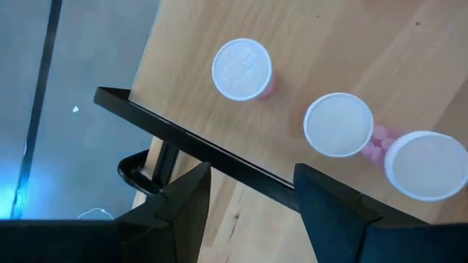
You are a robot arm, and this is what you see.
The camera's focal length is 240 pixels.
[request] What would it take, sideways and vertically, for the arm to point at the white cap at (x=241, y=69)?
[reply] left by 8 mm and up by 47 mm
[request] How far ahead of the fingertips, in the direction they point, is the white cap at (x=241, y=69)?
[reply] 6 mm
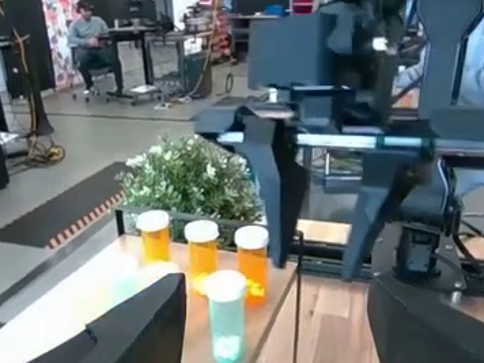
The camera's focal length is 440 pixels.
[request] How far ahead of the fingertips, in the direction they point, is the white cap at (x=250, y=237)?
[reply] 224 mm
